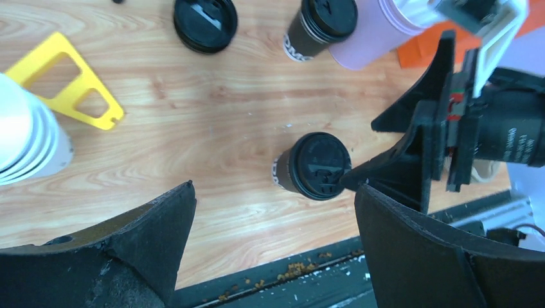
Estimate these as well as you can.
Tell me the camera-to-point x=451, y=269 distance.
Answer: Around 6.8 cm.
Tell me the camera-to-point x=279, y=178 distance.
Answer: Around 41.8 cm.
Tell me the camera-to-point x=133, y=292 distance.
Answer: Around 8.4 cm.
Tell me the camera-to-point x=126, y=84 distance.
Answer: Around 38.5 cm.
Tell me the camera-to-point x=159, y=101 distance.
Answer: Around 39.9 cm.
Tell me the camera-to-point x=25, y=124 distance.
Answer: Around 20.8 cm.
